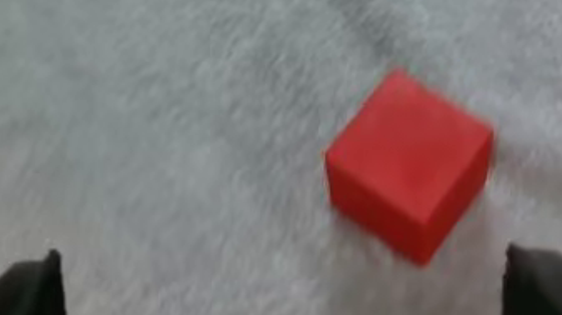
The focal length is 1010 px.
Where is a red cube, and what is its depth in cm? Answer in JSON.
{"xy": [407, 165], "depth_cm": 31.2}
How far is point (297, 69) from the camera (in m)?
0.387
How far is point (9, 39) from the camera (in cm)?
41.6
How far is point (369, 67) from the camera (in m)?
0.382
